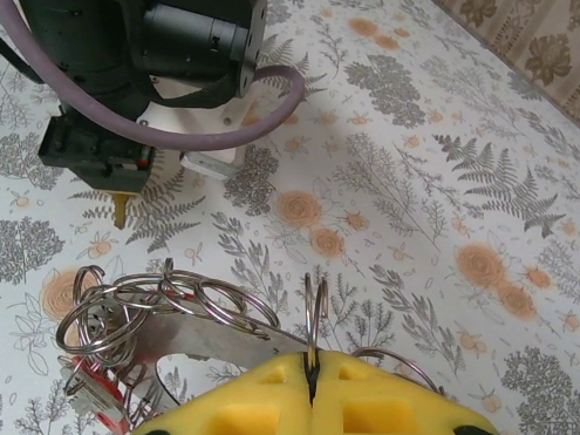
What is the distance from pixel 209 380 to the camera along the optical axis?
32.1 cm

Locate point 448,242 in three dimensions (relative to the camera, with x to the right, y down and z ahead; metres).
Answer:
(0.147, 0.023, 0.421)

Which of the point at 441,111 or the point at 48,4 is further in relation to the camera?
the point at 441,111

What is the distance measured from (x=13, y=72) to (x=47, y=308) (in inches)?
10.57

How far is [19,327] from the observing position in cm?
32.1

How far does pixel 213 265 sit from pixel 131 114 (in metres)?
0.14

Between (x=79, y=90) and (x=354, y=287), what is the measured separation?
0.26m

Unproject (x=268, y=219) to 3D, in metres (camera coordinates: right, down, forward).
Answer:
(-0.018, 0.002, 0.404)

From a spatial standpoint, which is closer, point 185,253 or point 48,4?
point 48,4

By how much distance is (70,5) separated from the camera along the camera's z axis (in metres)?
0.22

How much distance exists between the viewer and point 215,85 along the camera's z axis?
23.6 centimetres

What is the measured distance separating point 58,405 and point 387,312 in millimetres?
242

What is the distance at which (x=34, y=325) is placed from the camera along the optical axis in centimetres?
32.4

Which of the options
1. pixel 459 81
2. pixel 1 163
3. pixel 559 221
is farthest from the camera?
pixel 459 81

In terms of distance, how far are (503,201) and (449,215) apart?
0.229 ft

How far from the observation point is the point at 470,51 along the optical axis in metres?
0.62

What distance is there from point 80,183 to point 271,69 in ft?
0.69

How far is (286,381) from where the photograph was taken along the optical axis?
80 mm

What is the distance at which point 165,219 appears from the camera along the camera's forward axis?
15.30 inches

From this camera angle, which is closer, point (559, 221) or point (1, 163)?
point (1, 163)

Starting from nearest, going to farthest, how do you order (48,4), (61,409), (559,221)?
(48,4) < (61,409) < (559,221)

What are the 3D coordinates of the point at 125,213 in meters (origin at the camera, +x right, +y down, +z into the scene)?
(-0.134, -0.003, 0.377)

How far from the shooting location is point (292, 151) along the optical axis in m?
0.46
